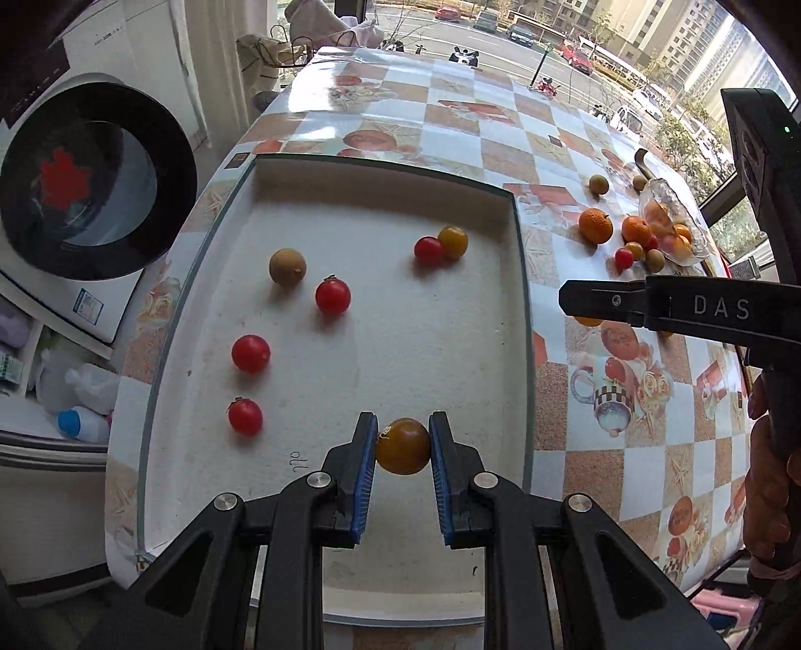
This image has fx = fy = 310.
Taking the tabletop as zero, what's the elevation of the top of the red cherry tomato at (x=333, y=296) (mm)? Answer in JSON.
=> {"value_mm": 24}
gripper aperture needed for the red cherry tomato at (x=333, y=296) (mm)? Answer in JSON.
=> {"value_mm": 22}
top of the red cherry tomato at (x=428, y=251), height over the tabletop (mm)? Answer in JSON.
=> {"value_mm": 21}
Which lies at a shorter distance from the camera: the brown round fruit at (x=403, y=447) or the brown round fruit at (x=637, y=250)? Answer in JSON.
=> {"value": "brown round fruit at (x=403, y=447)"}
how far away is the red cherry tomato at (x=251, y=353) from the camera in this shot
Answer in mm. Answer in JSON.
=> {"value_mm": 156}
